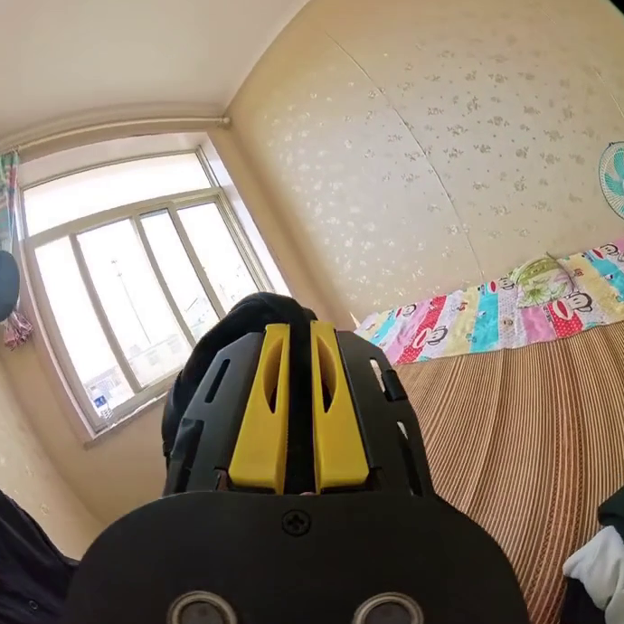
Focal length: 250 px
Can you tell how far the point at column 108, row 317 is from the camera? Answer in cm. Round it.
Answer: ~137 centimeters
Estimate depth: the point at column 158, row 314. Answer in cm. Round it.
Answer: ~159 centimeters
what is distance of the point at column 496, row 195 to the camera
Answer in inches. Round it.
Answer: ~45 inches
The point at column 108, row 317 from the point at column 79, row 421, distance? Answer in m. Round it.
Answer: ~0.72 meters
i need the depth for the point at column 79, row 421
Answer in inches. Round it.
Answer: ~39 inches
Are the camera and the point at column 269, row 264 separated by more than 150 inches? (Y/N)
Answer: N
